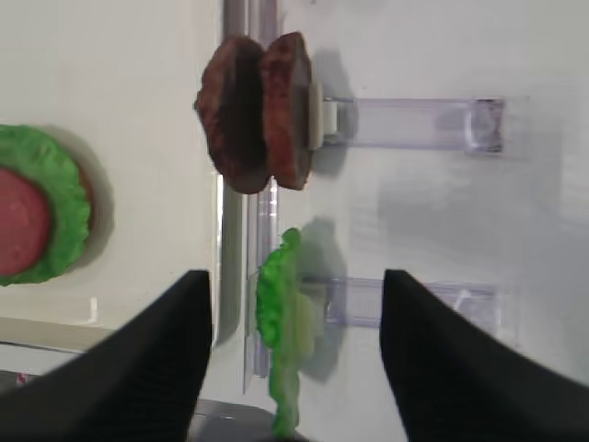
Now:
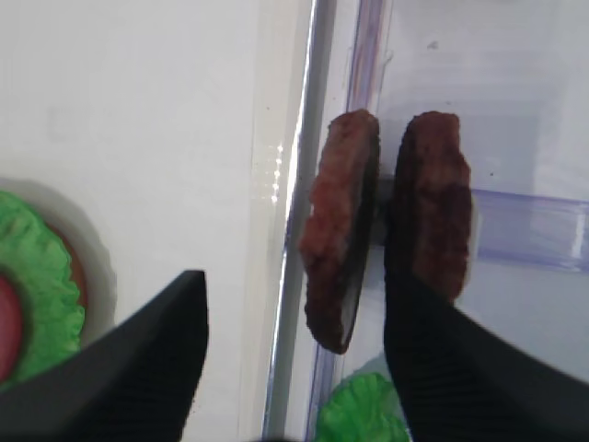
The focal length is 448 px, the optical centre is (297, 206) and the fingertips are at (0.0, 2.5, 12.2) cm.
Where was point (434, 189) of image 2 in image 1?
[267, 64]
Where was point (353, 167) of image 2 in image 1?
[225, 59]
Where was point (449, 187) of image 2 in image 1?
[275, 62]
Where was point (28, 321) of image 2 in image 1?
[53, 217]
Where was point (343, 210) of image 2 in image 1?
[217, 82]
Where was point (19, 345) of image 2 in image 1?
[48, 234]
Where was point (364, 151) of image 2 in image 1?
[233, 51]
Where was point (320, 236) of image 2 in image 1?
[204, 97]
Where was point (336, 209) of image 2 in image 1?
[212, 81]
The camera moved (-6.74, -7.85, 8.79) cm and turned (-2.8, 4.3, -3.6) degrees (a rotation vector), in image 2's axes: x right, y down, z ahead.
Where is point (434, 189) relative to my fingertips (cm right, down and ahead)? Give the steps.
In image 1: (267, 64)
Lens distortion: small
With the camera's turn undone = (267, 64) rotated by (2.8, -4.3, 3.6) degrees = (242, 36)
Shift in x = 242 - 434 = -192 px
Pixels from centre = 242 - 297 = -55 px
Depth = (focal length * move right - pixels from centre * move ahead) / shift = (448 * (-6.74) - (-55) * 8.79) / (-192) = (-3019.52 - (-483.45)) / (-192) = -2536.07 / (-192) = 13.2 cm
Right of the camera = (x - centre x) * depth / focal length = (434 - 297) * 13.2 / 448 = 4.0 cm
Down from the camera = (y - centre y) * depth / focal length = (189 - 206) * 13.2 / 448 = -0.5 cm
Offset = (right, down, depth) - fingertips = (4.0, -0.5, 13.2) - (0.0, 2.5, 12.2) = (4.0, -3.0, 1.0) cm
Is that point where the fingertips would close? no
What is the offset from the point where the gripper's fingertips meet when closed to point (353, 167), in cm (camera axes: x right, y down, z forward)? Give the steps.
In image 1: (225, 59)
Lens distortion: small
With the camera's turn undone = (225, 59) rotated by (2.8, -4.3, 3.6) degrees = (199, 27)
Shift in x = 199 - 353 = -154 px
Pixels from centre = 199 - 297 = -98 px
Depth = (focal length * move right - pixels from centre * move ahead) / shift = (448 * (-6.74) - (-98) * 8.79) / (-154) = (-3019.52 - (-861.42)) / (-154) = -2158.1 / (-154) = 14.0 cm
Right of the camera = (x - centre x) * depth / focal length = (353 - 297) * 14.0 / 448 = 1.8 cm
Down from the camera = (y - centre y) * depth / focal length = (167 - 206) * 14.0 / 448 = -1.2 cm
Offset = (right, down, depth) - fingertips = (1.8, -1.2, 14.0) - (0.0, 2.5, 12.2) = (1.8, -3.7, 1.8) cm
Is that point where the fingertips would close? no
